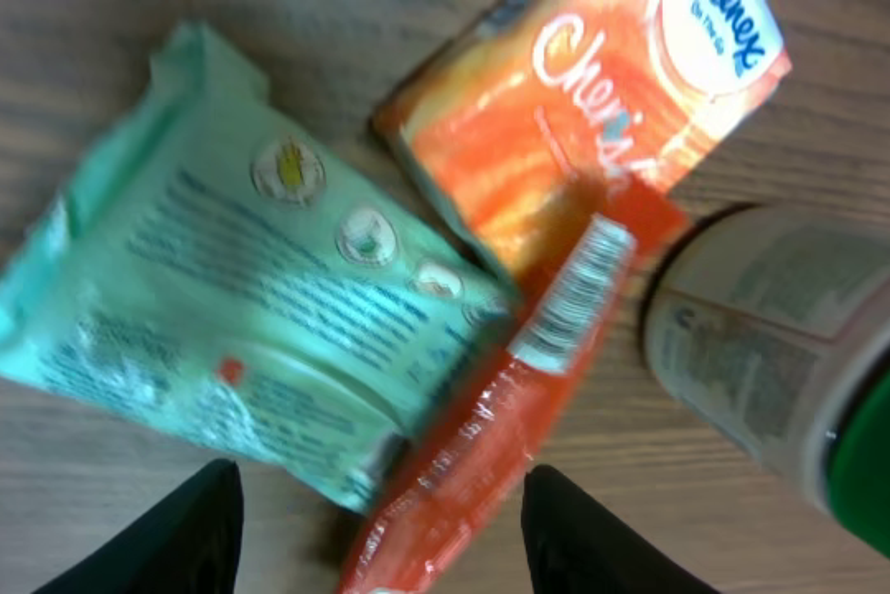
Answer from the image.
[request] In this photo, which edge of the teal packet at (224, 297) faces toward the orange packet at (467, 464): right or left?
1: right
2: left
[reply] 1
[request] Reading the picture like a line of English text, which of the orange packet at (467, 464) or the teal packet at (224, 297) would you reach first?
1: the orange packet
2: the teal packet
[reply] 2
